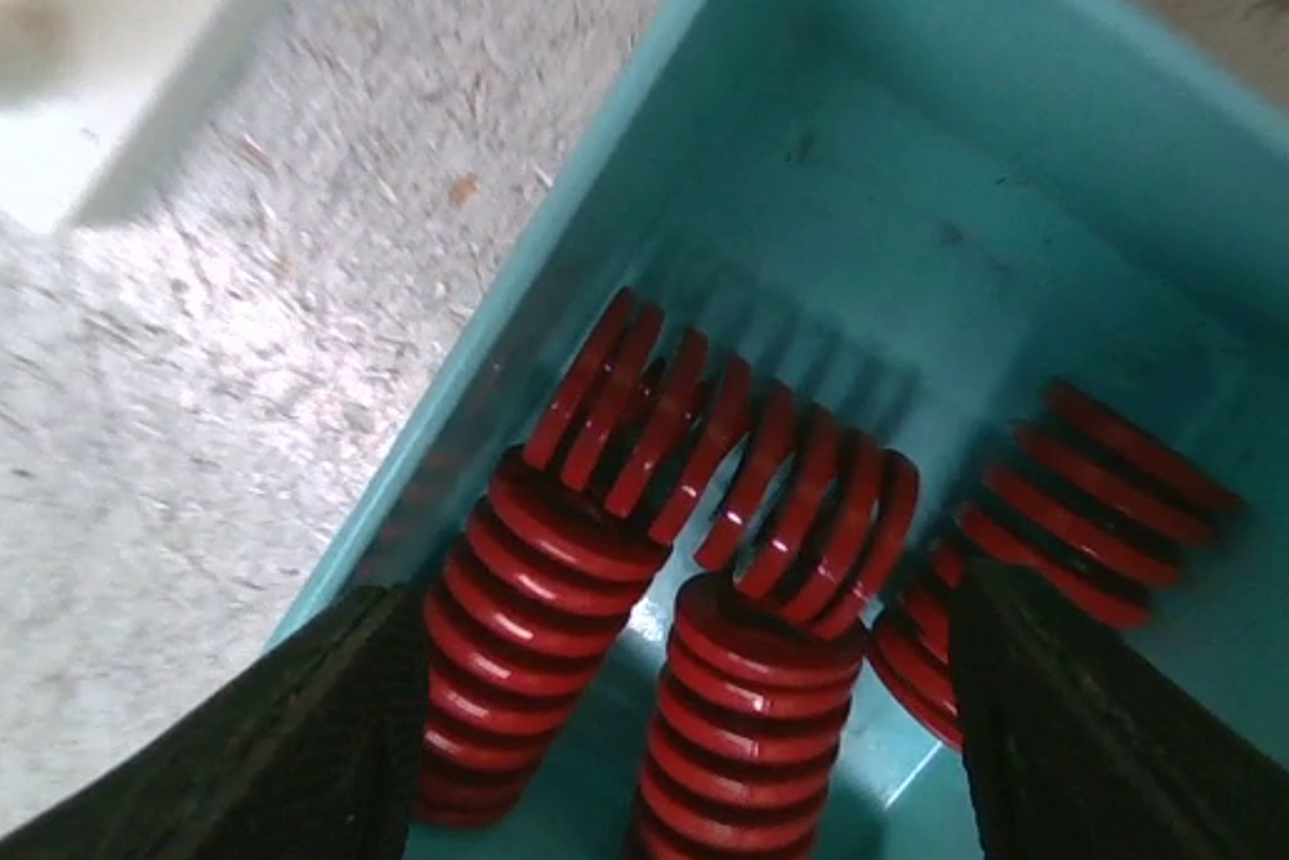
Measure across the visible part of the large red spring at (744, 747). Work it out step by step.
Real span ~ 2.7 cm
Edge pixels: (651, 727), (831, 767)
Span in the image = sqrt((831 - 651)**2 + (767 - 727)**2) = 184 px
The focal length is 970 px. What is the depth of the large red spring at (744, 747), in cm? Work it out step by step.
Distance from the camera = focal length * real span / span in the image = 970 * 2.7 / 184 = 14.2 cm
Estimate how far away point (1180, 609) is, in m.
0.138
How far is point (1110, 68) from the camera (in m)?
0.093
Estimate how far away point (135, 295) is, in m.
0.162
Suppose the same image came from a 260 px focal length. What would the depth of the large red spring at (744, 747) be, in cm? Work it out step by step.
Distance from the camera = focal length * real span / span in the image = 260 * 2.7 / 184 = 3.8 cm
